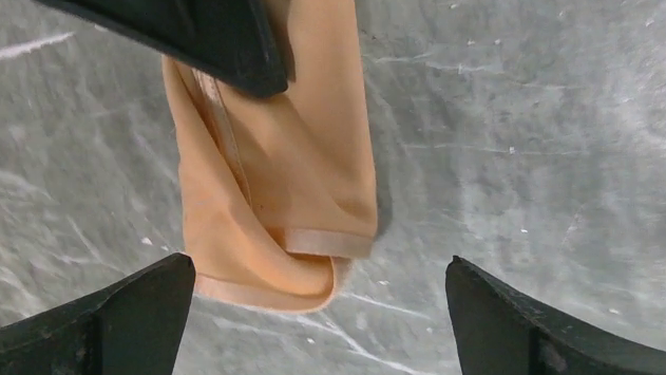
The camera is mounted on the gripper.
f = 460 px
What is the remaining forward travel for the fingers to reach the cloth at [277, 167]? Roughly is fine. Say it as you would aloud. Forty millimetres
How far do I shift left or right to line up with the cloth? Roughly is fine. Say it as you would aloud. Seventeen millimetres to the left
